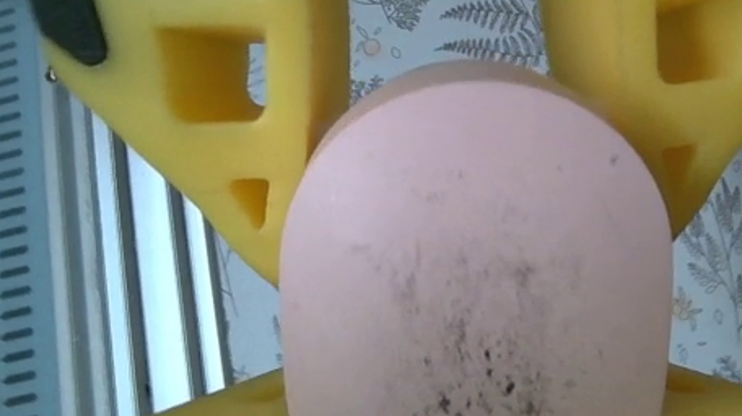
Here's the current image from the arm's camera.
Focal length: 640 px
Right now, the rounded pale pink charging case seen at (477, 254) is 1.7 in from the gripper tips.
